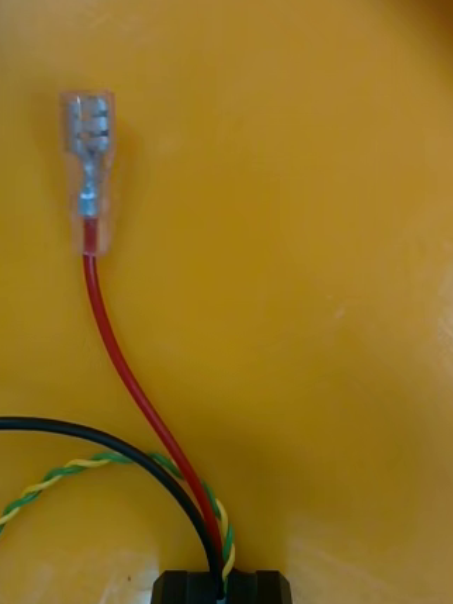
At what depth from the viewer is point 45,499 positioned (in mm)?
94

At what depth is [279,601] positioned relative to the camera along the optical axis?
3.58 inches

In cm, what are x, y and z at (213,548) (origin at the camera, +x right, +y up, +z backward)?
(-0.2, -4.3, -9.5)

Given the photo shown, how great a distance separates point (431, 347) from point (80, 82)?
0.223ft

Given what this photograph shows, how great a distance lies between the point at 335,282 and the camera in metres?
0.088

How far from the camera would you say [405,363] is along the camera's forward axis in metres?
0.091

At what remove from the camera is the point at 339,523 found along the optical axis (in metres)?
0.096

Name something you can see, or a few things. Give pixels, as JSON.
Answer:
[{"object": "clear connector", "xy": [86, 171]}, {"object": "red wire", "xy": [123, 361]}]

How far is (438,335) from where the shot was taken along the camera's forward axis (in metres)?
0.090

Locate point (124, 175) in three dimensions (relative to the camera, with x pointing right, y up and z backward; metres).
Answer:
(-0.015, 0.019, -0.084)

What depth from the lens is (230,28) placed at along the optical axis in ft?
0.265

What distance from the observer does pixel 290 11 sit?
0.081m

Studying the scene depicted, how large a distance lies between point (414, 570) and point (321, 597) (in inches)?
0.69
